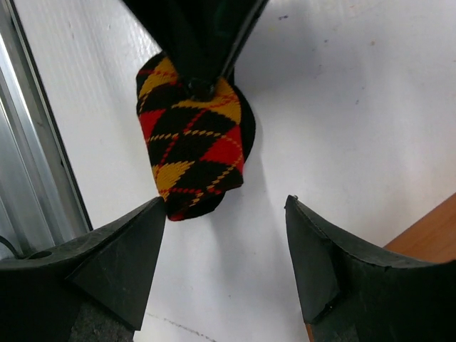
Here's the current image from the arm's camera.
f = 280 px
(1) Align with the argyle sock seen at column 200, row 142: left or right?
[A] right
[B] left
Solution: B
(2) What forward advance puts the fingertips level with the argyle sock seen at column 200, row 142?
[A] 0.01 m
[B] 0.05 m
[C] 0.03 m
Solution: C
